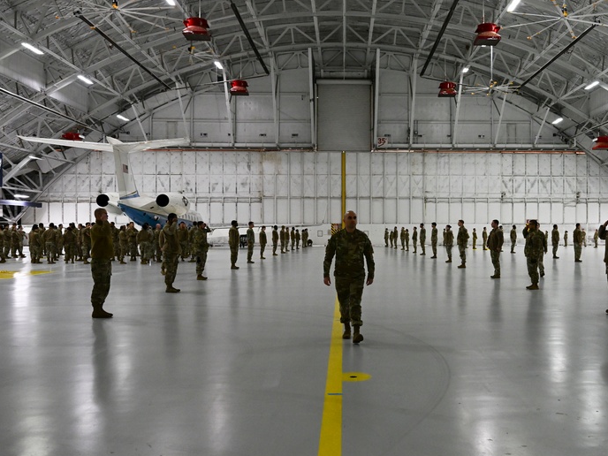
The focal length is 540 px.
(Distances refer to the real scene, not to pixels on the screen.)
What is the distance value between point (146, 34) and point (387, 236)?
2144 centimetres

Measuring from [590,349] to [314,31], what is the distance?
33.9m

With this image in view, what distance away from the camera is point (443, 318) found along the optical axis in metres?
7.59

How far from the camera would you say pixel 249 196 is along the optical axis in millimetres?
41247

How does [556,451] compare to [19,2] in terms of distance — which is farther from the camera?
[19,2]

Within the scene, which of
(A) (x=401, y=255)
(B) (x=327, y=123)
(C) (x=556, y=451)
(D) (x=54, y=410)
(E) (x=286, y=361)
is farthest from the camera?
(B) (x=327, y=123)

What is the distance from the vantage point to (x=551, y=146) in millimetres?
39966

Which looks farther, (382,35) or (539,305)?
(382,35)

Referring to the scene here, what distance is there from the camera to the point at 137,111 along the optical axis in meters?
40.0

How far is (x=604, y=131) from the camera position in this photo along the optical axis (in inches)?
1426

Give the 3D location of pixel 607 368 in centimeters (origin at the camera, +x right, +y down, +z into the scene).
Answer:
(281, 130, 482)

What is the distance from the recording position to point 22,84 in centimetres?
2752

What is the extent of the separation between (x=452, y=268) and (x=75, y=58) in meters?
22.6

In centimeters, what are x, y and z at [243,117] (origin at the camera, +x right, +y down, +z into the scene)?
(-456, -841, 4100)

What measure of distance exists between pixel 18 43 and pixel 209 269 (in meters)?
13.3

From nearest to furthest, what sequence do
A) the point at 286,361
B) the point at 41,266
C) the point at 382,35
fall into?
the point at 286,361
the point at 41,266
the point at 382,35

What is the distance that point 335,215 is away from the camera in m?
41.4

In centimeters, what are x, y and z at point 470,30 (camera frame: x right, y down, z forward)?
(929, -1101, 2891)

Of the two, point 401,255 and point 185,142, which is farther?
point 401,255

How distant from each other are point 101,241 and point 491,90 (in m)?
23.3

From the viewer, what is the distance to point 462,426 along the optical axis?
3.42m

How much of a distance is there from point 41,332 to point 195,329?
6.26ft

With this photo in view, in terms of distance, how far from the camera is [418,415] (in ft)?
12.0
